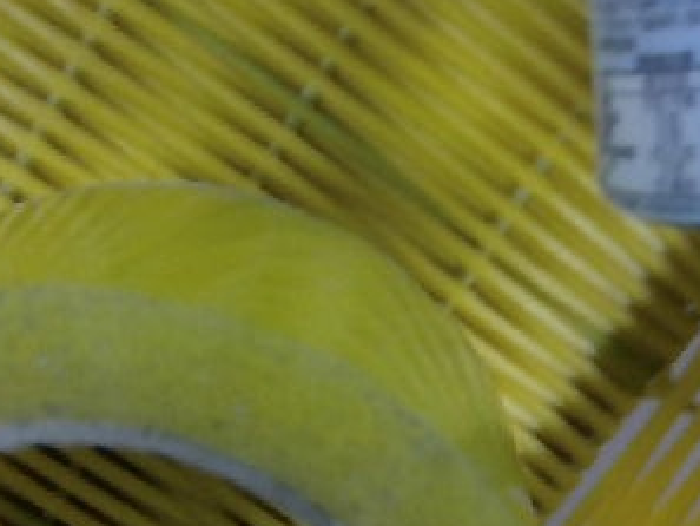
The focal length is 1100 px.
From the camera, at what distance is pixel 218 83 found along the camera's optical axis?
0.180 meters

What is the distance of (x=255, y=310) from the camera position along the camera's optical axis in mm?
118

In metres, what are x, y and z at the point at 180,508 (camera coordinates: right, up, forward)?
(-0.031, -0.044, 0.202)

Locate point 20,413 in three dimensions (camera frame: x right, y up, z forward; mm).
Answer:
(-34, -16, 115)

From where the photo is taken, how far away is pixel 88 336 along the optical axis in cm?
11.3

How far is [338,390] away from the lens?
115 millimetres

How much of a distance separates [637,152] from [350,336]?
0.047 m

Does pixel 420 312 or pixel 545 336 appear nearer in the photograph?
pixel 420 312

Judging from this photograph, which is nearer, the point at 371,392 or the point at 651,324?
the point at 371,392

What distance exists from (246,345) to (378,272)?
5.3 cm

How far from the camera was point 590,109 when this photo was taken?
181 millimetres

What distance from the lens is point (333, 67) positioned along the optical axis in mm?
180

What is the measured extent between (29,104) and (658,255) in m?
0.110

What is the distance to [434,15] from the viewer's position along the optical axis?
0.582 feet

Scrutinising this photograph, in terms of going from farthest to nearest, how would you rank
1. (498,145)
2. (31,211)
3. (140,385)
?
(498,145)
(31,211)
(140,385)

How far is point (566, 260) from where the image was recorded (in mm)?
190

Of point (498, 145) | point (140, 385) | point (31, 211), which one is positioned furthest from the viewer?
point (498, 145)

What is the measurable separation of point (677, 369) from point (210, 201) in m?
0.090

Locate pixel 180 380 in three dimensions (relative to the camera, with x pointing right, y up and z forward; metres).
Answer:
(-0.017, -0.012, 0.114)

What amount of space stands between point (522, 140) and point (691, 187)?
50 mm

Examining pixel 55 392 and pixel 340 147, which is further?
pixel 340 147

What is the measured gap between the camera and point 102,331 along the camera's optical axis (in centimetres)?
11.3

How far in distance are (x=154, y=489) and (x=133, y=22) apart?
3.27 inches
